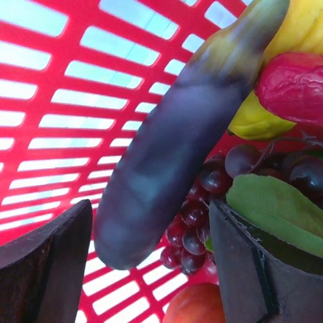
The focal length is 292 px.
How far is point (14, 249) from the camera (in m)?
0.081
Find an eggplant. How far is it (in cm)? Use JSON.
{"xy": [176, 141], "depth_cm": 14.4}
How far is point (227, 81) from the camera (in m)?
0.123
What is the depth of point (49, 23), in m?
0.096
